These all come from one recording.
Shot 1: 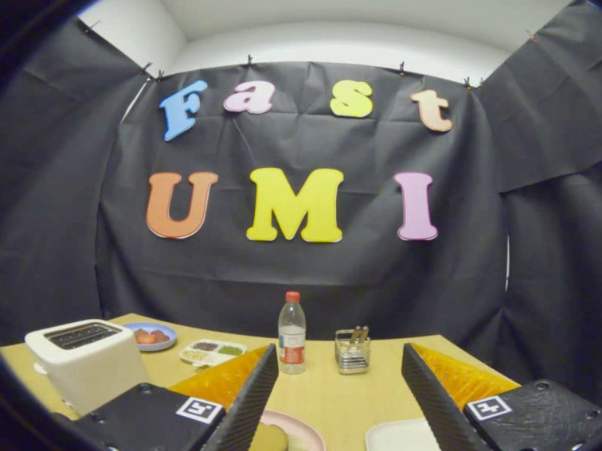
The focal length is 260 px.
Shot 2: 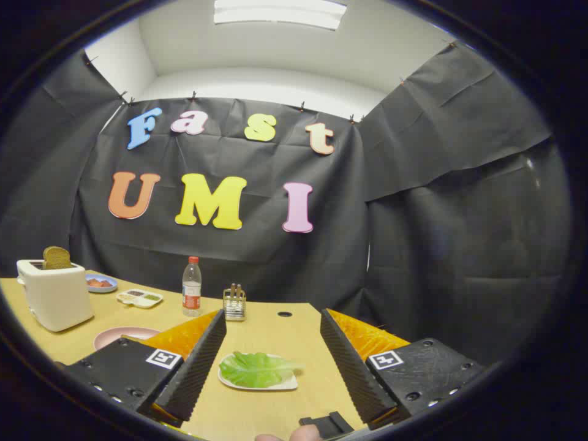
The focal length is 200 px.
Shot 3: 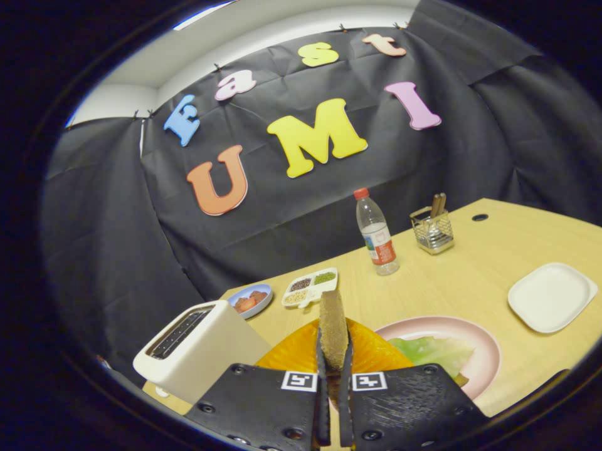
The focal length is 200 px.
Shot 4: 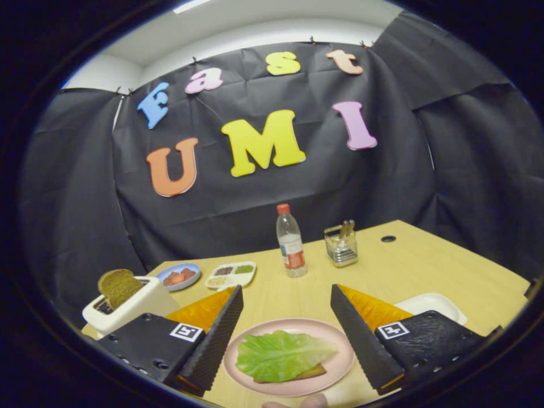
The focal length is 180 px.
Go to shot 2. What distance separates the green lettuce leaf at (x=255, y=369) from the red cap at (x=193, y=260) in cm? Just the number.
43
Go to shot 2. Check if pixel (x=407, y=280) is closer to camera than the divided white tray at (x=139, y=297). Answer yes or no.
no
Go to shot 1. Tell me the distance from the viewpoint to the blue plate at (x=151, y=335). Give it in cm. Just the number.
61
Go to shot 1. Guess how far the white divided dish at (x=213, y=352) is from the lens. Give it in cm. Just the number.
58
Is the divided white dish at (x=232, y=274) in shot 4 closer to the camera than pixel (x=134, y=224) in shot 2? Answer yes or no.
yes
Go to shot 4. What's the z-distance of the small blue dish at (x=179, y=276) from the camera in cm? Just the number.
56
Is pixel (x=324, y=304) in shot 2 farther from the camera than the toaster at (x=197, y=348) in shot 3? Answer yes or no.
yes
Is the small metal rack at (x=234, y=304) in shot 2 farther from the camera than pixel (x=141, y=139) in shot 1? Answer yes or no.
no
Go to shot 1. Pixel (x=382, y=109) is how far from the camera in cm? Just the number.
105
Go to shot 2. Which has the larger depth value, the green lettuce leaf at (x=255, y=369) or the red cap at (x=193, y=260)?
red cap
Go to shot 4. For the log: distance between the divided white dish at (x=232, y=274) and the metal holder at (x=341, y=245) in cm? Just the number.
36
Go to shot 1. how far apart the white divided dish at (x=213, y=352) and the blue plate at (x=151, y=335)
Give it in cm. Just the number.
22
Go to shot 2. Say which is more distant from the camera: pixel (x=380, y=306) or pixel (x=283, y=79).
pixel (x=283, y=79)
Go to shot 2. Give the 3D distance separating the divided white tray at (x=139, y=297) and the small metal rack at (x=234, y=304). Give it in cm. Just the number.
38
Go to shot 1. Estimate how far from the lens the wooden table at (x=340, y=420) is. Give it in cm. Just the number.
31
